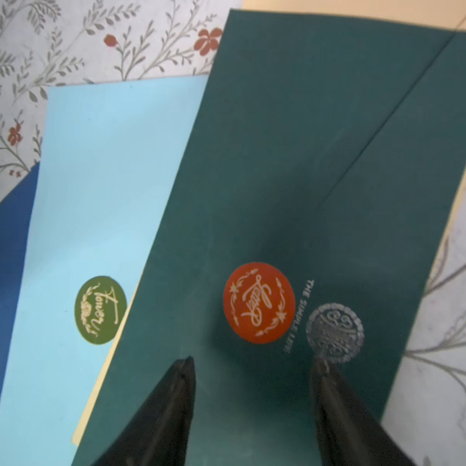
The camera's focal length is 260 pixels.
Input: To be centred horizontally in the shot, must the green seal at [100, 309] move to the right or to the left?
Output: Right
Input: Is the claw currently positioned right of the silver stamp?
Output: No
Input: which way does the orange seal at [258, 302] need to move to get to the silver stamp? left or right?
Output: Right
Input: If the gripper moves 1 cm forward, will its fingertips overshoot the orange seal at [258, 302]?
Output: No
